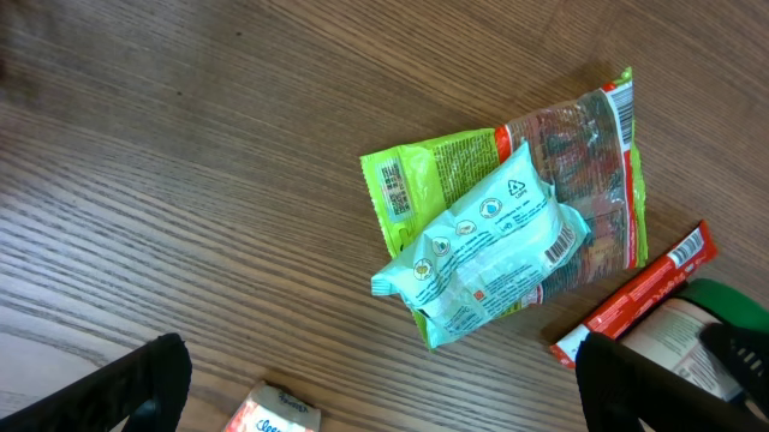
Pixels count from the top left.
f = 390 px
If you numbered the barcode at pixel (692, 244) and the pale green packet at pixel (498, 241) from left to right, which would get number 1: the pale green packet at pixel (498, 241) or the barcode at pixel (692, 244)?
the pale green packet

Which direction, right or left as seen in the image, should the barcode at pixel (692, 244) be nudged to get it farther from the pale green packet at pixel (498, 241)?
right

